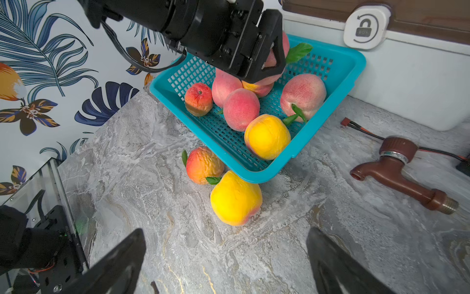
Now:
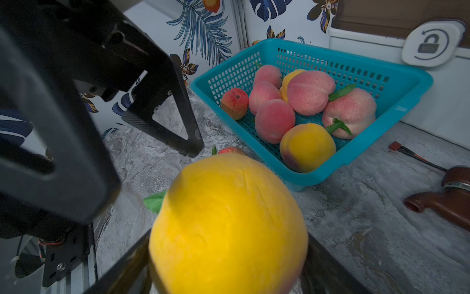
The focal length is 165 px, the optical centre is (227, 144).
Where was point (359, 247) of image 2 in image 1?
[316, 218]
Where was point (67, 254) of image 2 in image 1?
[61, 275]
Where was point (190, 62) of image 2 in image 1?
[150, 52]
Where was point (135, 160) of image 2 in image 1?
[110, 170]
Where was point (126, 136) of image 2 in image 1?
[96, 146]
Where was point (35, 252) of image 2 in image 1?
[28, 281]
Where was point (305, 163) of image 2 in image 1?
[266, 154]
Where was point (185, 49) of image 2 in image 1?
[142, 39]
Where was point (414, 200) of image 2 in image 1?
[356, 171]
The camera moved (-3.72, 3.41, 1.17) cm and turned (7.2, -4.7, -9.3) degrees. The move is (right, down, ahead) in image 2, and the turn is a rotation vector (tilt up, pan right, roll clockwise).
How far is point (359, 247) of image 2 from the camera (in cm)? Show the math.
Match in image 1: (316, 218)
Lens distortion: small, but non-square pixels can throw off triangulation
Estimated depth ~ 21.5 cm
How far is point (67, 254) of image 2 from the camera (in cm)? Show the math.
Match in image 1: (61, 275)
Lens distortion: small, but non-square pixels can throw off triangulation
Estimated depth ~ 30.1 cm
